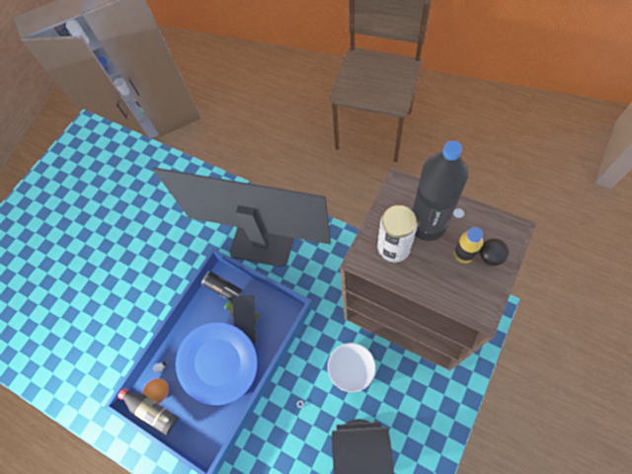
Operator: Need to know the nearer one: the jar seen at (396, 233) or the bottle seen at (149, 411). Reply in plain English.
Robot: The jar, by the look of it.
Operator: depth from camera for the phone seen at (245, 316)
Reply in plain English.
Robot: Depth: 1.48 m.
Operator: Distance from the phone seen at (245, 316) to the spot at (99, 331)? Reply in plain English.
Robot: Roughly 0.54 m.
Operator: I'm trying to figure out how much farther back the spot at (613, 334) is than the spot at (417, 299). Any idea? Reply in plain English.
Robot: Something like 1.30 m.
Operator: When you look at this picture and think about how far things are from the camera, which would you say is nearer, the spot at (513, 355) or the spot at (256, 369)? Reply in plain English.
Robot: The spot at (256, 369) is in front.
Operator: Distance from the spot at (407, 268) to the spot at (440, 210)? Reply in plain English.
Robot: Roughly 0.18 m in a straight line.
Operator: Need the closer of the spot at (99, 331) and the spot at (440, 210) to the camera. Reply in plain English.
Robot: The spot at (440, 210) is closer.
